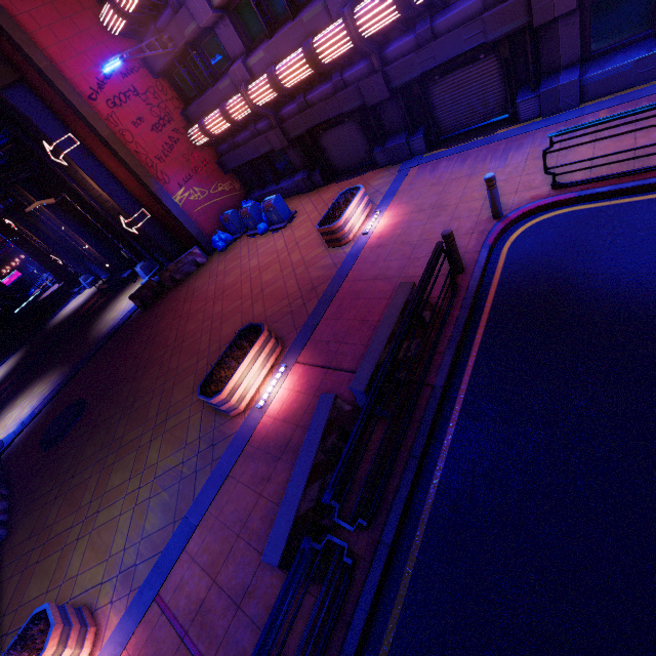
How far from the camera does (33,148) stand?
49.4ft

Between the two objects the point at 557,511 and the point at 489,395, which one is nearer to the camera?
the point at 557,511

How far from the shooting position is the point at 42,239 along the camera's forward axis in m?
26.8

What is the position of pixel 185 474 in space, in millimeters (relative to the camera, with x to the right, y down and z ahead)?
(-3207, 3275, 7355)

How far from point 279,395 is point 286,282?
4.59 metres

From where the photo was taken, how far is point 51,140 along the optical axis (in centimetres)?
1384

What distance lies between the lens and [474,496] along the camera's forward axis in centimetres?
450

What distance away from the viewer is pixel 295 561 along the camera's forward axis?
3.66 meters

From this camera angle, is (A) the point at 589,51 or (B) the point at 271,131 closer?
(A) the point at 589,51

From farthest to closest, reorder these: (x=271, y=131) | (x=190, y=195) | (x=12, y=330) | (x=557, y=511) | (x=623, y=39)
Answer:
1. (x=12, y=330)
2. (x=190, y=195)
3. (x=271, y=131)
4. (x=623, y=39)
5. (x=557, y=511)

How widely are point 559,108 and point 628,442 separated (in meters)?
9.60

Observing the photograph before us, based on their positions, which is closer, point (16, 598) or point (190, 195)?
point (16, 598)

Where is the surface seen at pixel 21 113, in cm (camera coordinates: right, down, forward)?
(-1230, -860, 1314)

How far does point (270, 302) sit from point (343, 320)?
3403 mm

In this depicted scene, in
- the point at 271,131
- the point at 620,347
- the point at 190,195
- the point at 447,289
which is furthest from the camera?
the point at 190,195

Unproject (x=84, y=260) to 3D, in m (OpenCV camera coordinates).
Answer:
(-20.97, -5.78, 28.25)

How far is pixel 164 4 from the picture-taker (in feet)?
40.7

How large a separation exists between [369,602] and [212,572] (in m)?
2.86

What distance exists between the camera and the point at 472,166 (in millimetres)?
9820

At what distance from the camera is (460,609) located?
151 inches

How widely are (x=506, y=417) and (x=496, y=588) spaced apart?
2.16m

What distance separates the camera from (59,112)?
44.7 ft

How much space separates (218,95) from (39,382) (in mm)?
17225
